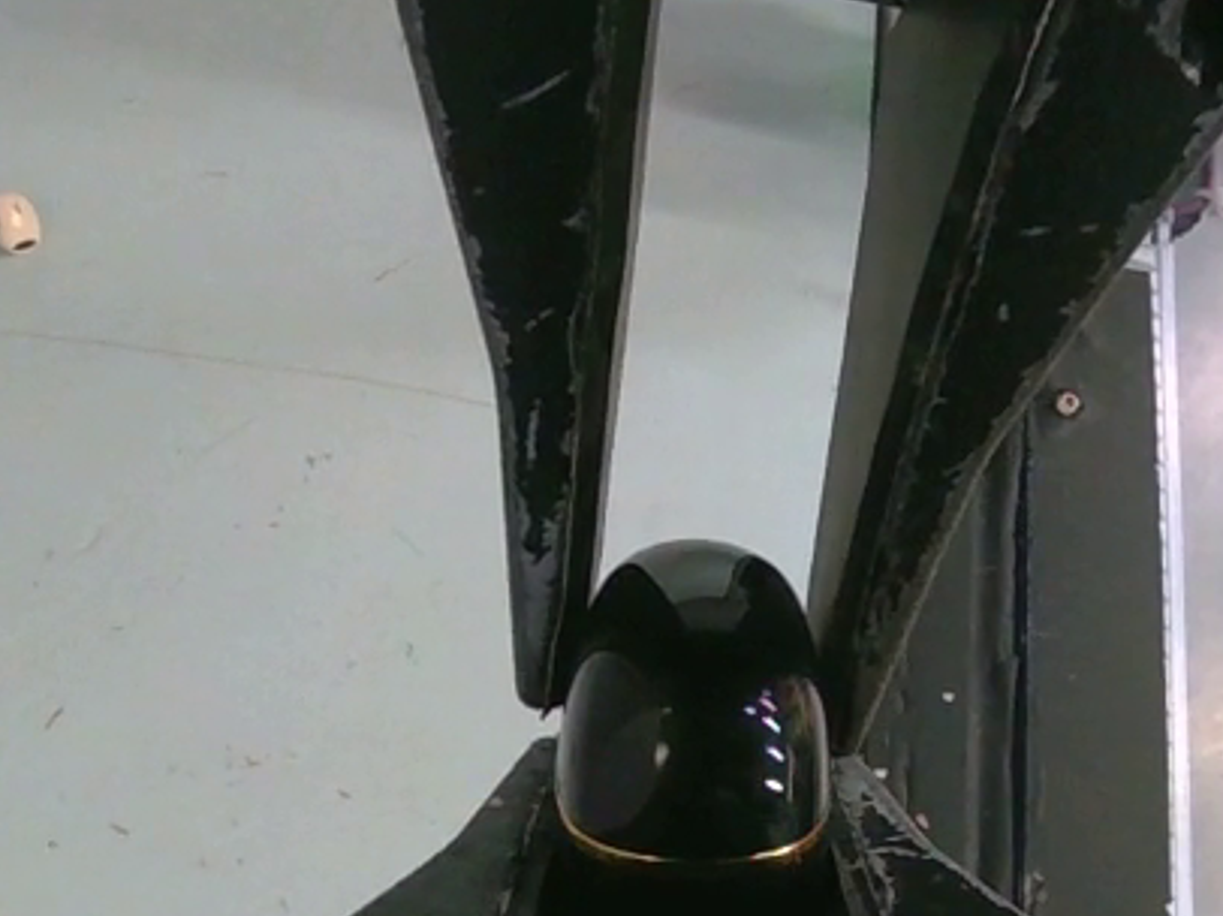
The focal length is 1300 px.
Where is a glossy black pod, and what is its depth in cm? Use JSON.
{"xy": [694, 757], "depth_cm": 10.4}
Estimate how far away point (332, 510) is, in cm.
41.1
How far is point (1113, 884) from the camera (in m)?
0.448
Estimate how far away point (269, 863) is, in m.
0.377
